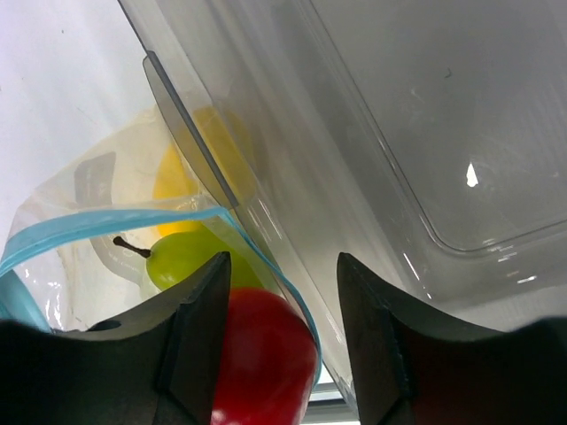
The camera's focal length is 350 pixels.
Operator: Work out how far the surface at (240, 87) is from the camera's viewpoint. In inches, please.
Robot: 10.1 in
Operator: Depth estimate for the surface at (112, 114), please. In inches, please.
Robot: 12.4 in
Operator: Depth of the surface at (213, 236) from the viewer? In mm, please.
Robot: 197 mm
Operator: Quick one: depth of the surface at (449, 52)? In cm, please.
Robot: 19.9 cm
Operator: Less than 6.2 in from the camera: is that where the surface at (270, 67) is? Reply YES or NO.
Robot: NO
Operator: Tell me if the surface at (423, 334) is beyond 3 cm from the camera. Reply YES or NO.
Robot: YES
